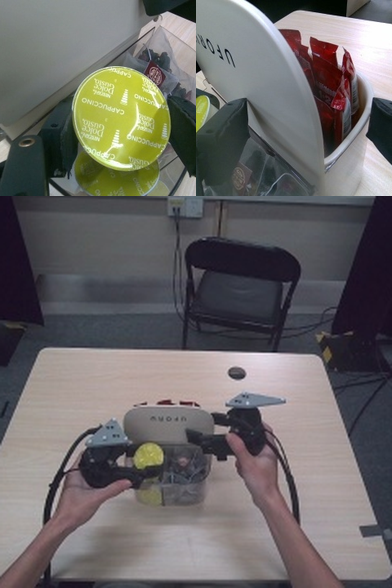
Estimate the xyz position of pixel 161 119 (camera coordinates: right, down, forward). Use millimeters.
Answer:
(31, 10, 84)

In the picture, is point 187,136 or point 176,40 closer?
point 187,136

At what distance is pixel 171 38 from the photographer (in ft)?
0.536

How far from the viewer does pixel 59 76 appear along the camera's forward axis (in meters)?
0.088

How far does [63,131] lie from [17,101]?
27mm

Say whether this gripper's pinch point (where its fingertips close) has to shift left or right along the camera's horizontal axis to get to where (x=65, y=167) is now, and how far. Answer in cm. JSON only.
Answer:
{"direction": "left", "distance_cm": 2.7}

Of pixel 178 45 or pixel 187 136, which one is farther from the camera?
pixel 178 45

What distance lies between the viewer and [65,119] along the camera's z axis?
0.247 feet

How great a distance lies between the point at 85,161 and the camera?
9.0 centimetres

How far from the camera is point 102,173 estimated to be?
0.099m

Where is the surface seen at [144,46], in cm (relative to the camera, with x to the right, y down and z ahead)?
(4.4, -4.9, 16.5)

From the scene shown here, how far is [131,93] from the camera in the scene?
8.6 cm

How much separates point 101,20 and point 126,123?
61mm

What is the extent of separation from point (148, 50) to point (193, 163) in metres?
0.115

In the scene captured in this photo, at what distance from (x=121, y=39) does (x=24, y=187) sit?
0.365 feet

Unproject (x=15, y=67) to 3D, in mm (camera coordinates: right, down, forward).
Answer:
(-33, -12, 72)

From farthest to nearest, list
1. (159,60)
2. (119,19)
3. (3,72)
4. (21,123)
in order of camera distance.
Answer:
(159,60), (119,19), (21,123), (3,72)

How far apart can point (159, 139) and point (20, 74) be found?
0.068m

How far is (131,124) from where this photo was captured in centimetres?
8.1

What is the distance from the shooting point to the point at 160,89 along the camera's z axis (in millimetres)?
146

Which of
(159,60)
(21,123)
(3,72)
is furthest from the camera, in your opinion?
(159,60)

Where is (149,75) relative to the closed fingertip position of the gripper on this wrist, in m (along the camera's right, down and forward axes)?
(0.026, -0.025, 0.026)

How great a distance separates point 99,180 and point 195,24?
0.481 metres

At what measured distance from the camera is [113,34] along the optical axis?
118mm

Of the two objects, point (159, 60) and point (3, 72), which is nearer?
point (3, 72)

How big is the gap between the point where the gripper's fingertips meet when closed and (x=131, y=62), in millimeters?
50

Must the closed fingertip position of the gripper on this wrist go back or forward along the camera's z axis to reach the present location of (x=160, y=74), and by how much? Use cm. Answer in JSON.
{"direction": "forward", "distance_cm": 3.3}
